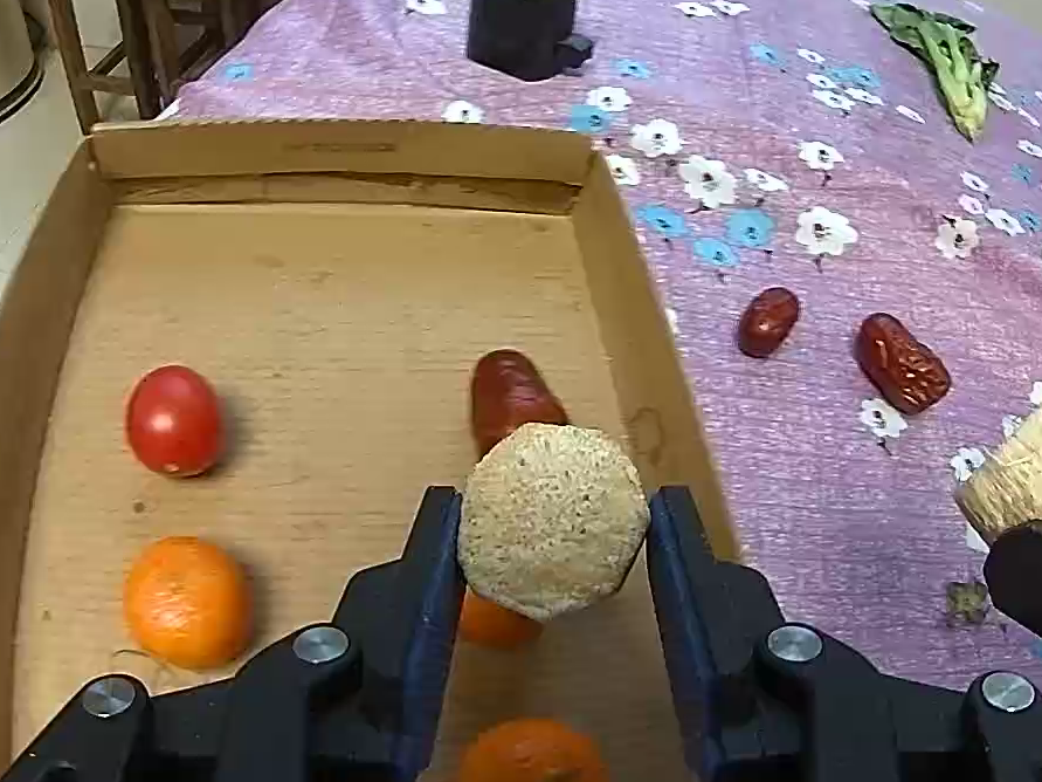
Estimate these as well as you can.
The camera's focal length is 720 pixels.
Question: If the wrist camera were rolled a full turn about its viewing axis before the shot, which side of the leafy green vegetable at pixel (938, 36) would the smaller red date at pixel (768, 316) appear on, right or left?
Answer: left

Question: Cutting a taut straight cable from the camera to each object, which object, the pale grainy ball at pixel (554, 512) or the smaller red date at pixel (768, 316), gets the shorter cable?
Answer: the pale grainy ball

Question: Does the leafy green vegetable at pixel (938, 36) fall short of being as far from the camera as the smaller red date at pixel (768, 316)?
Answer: no

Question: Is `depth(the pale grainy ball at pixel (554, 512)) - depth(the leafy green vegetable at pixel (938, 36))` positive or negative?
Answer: negative

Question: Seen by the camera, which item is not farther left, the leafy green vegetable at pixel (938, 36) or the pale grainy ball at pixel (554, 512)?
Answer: the leafy green vegetable

